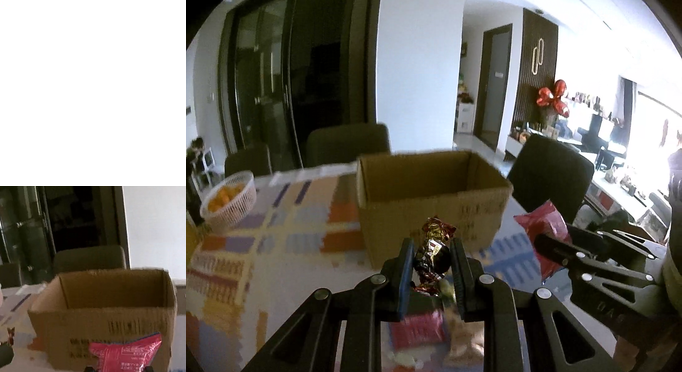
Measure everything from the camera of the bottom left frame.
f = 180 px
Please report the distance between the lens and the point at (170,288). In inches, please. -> 10.5 inches
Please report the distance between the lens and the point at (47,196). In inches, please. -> 64.9 inches
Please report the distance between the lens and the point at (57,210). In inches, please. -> 66.9 inches
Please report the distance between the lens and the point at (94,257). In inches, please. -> 34.0 inches
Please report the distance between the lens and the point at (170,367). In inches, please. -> 11.3 inches
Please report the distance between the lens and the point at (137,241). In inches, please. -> 54.6 inches
